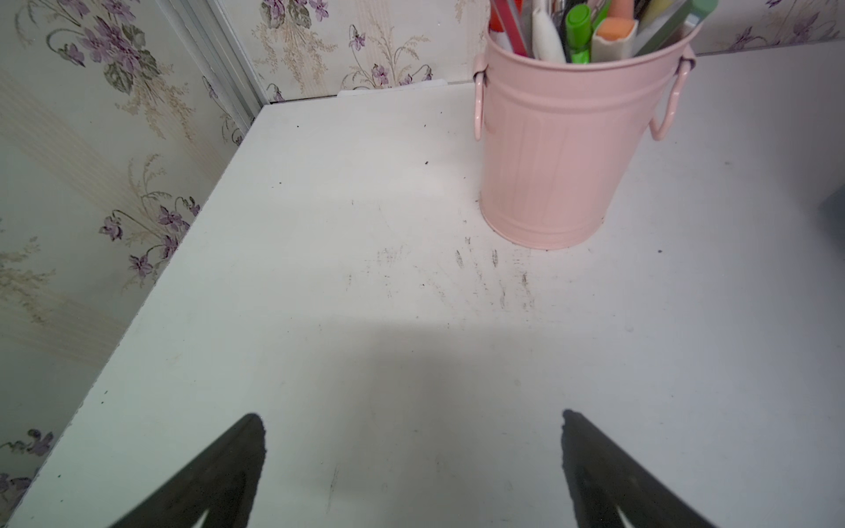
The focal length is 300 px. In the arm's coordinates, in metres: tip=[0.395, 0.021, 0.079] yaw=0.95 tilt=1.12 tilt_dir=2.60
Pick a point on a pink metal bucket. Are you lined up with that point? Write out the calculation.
Pink metal bucket: at (557, 151)
Going straight down, the gripper lands at: (438, 454)
Offset right in the image ≈ 0.072 m
Offset up in the image ≈ 0.117 m
Image right, in the arm's axes = (cos(yaw), sin(yaw)) = (cos(0.95), sin(0.95)) = (0.582, 0.813)
Image up, in the arm's axes = (-sin(yaw), cos(yaw)) = (-0.813, 0.582)
Move = offset right × image right + offset up × image up = 0.072 × (0.582, 0.813) + 0.117 × (-0.813, 0.582) = (-0.053, 0.127) m
New position = tip + move = (0.395, 0.021) + (-0.053, 0.127) = (0.342, 0.148) m
Distance to move = √((-0.053)² + 0.127²) = 0.138 m
Lined up (within 0.02 m)? 0.138 ≥ 0.02, so no
